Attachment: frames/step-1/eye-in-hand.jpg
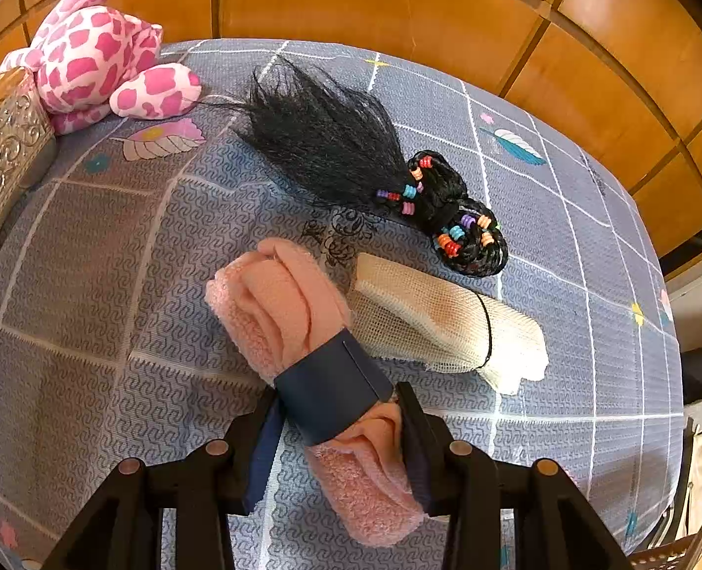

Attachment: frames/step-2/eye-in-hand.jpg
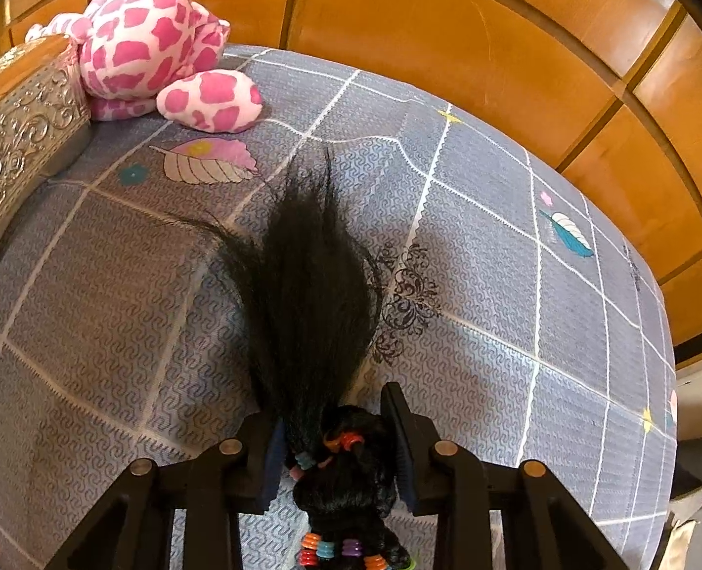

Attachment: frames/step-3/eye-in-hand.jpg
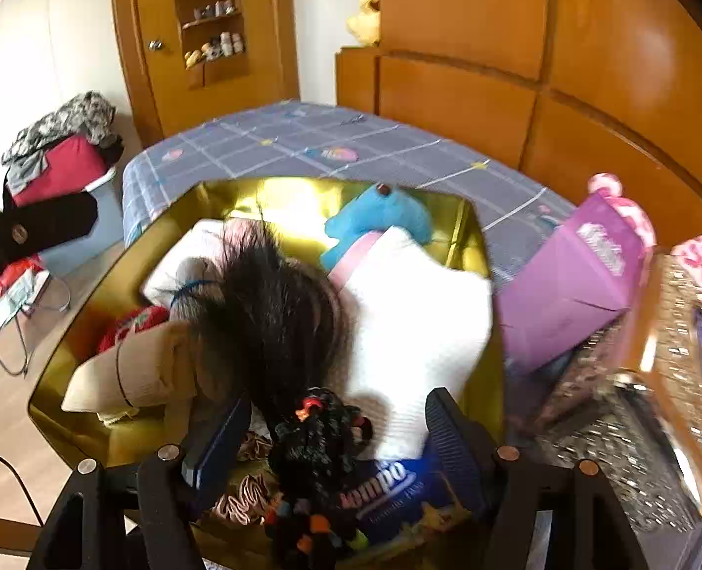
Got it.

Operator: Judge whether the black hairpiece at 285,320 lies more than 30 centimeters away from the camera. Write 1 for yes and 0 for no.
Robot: 0
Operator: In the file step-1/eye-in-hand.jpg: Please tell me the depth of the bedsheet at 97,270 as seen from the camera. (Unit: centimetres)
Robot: 12.1 centimeters
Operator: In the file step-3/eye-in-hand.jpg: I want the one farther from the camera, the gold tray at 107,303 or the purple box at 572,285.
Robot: the gold tray
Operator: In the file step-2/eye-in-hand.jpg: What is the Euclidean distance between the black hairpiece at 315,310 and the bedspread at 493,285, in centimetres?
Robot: 12.4 centimeters
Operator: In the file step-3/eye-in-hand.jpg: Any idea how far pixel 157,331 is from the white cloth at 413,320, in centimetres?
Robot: 14.3 centimeters
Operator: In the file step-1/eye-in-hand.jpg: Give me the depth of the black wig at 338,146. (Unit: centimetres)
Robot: 14.5 centimeters
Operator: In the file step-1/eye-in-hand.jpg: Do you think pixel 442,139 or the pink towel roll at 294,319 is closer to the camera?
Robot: the pink towel roll at 294,319
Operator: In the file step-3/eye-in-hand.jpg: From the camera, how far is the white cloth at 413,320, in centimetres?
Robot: 16.7 centimeters
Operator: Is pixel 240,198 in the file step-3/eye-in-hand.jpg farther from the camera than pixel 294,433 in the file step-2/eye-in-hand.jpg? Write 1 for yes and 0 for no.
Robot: 1
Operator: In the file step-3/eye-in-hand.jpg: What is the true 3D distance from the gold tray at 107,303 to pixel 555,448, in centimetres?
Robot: 32.2 centimeters
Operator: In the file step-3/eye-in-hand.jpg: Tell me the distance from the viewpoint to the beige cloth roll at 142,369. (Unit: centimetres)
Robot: 12.7 centimeters
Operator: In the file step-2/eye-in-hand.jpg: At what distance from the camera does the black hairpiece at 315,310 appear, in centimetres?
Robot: 11.5 centimeters
